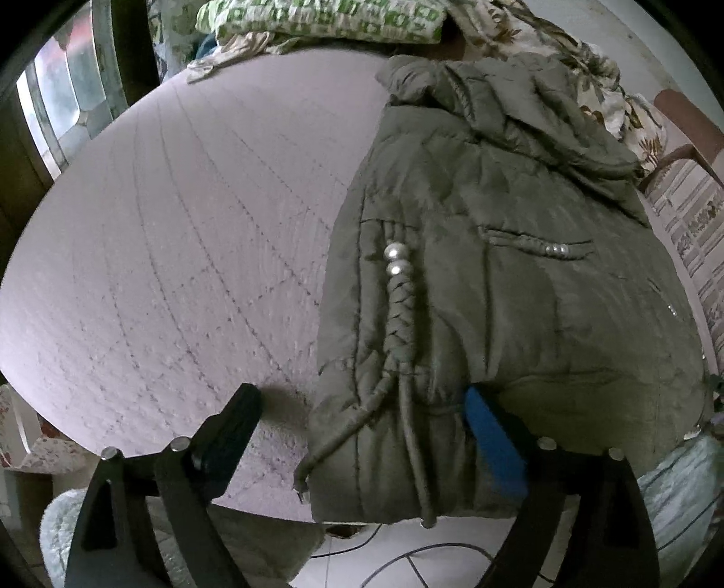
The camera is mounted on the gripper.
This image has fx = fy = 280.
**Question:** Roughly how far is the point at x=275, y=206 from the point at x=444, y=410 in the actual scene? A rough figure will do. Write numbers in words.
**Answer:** Fifteen centimetres

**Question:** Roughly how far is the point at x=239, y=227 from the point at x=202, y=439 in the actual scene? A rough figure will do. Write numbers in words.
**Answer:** Twelve centimetres

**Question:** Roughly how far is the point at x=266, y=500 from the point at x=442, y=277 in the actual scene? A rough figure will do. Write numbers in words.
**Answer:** Thirteen centimetres

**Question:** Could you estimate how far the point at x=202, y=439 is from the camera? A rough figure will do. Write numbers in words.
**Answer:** Seven centimetres

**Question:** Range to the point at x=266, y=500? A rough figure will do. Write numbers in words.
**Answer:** Ten centimetres

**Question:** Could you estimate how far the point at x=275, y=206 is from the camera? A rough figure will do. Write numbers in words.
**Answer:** Sixteen centimetres

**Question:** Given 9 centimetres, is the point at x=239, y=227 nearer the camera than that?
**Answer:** No

